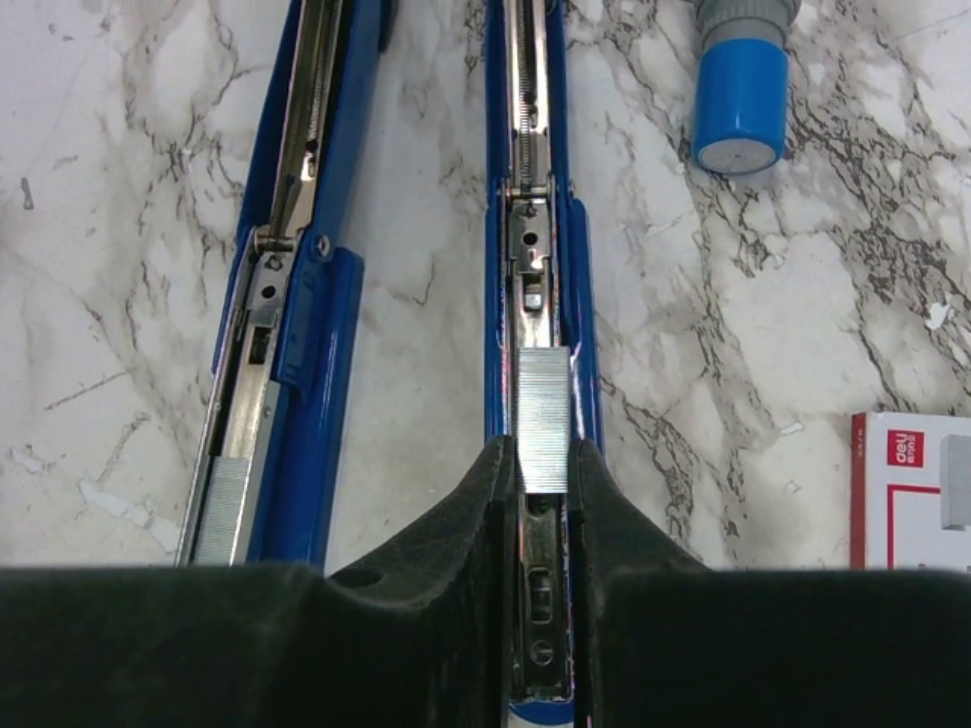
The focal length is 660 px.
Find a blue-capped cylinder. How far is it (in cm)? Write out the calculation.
Location: (742, 84)
Opposite edges: (696, 87), (786, 89)
Size in the image = √((786 - 696)² + (89 - 87)²) = 90 px
Physical size ≈ 2.6 cm
Distance from the camera = focal length × physical size / size in the image = 660 × 2.6 / 90 = 19.1 cm
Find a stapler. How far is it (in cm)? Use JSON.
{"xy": [533, 273], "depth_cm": 18.2}
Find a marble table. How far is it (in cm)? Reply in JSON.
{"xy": [836, 304], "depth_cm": 20.2}
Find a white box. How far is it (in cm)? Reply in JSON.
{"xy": [930, 502], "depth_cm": 17.9}
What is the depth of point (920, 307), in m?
0.200
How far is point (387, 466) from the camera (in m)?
0.200
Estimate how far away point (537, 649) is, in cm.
15.8
